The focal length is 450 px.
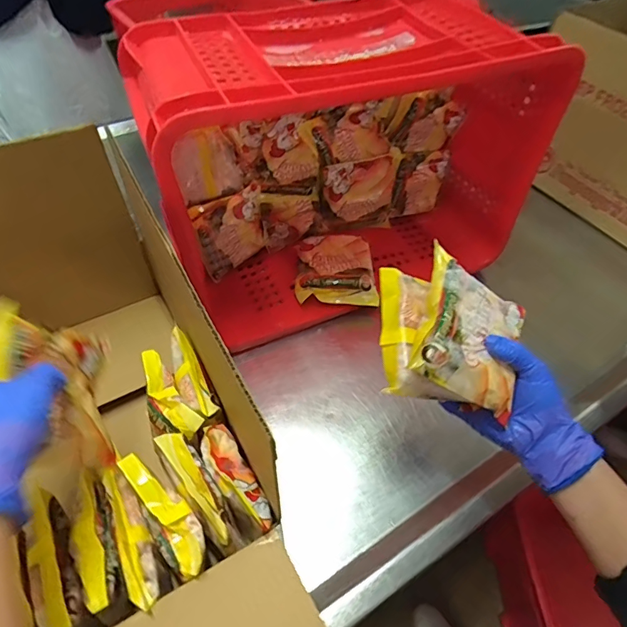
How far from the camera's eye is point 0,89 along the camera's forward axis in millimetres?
962

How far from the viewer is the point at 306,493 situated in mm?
546

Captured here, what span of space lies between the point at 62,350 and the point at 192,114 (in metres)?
0.241

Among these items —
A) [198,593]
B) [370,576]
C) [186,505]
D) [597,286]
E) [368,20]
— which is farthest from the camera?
[597,286]

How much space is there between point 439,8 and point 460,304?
0.441 m

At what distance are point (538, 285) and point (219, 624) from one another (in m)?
0.697

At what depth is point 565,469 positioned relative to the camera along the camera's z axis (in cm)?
39.7

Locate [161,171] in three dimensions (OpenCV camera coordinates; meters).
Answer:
(-0.143, -0.133, 0.421)

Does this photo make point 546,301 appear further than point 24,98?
No

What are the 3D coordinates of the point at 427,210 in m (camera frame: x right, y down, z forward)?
(0.215, -0.194, 0.844)

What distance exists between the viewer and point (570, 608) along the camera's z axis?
878 millimetres

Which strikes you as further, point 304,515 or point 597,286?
point 597,286

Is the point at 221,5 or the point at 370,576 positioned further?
the point at 221,5

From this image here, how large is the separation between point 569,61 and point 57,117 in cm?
103.7

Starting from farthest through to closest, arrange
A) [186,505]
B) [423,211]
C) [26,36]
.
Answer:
[26,36] → [423,211] → [186,505]

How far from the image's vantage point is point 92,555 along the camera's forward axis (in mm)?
388

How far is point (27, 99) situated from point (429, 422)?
1077 mm

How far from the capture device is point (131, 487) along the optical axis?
1.396 ft

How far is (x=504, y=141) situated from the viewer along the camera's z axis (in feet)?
2.195

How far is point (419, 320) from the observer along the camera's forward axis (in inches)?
16.93

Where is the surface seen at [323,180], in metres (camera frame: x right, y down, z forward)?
(0.016, -0.215, 0.726)

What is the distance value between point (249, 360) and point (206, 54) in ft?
1.283

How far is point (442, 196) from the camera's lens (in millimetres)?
818
